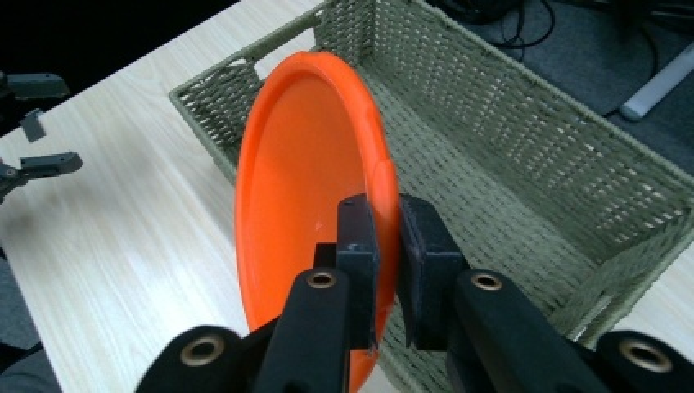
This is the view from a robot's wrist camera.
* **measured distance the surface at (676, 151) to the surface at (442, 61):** 54.5 in
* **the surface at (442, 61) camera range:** 15.4 in
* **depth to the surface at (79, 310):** 14.8 in
